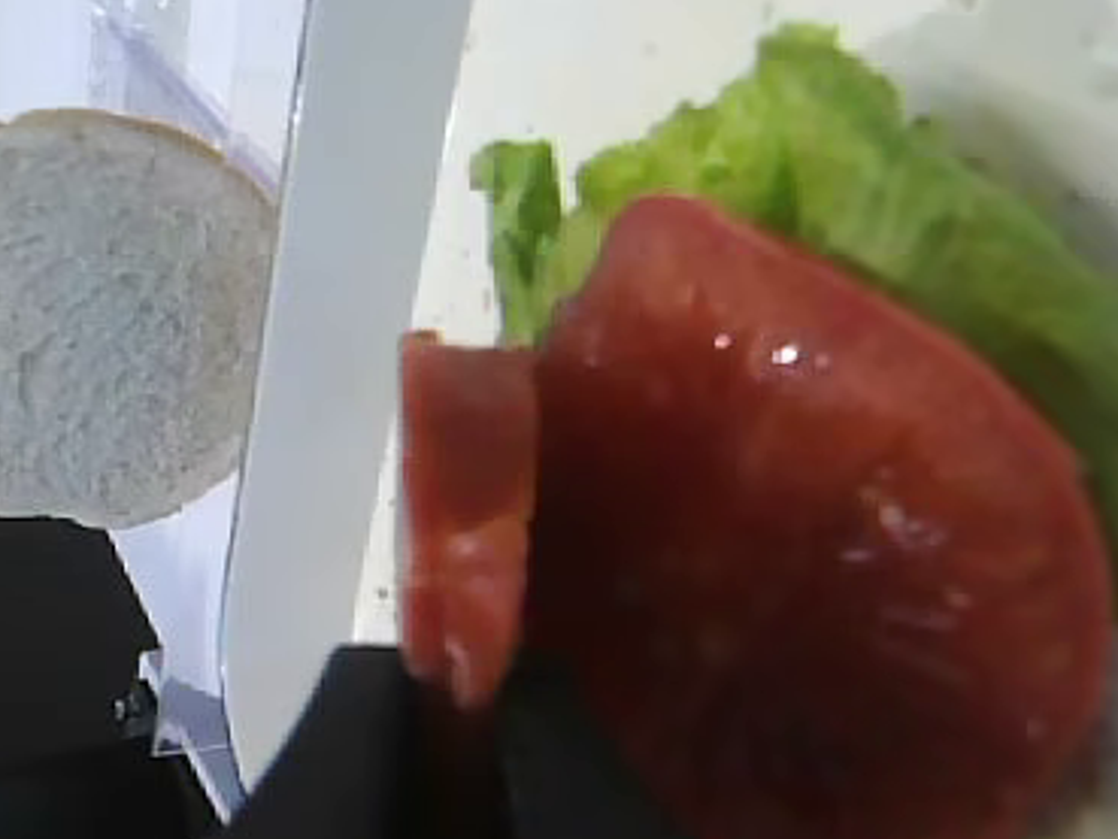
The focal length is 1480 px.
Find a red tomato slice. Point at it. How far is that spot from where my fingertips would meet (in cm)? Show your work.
Where the fingertips would meet: at (450, 763), depth ≈ 11.9 cm
Red tomato slice: at (819, 589), depth ≈ 12.8 cm
Ahead = object depth − fingertip depth = 12.8 − 11.9 = 0.9 cm
Right of the fingertips ≈ 3.2 cm
Down from the fingertips ≈ -1.3 cm
Total distance = √(ahead² + right² + down²) = √(0.9² + 3.2² + (-1.3)²) = 3.6 cm
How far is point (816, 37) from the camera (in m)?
0.134
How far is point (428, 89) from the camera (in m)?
0.241
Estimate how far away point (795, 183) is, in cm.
13.6
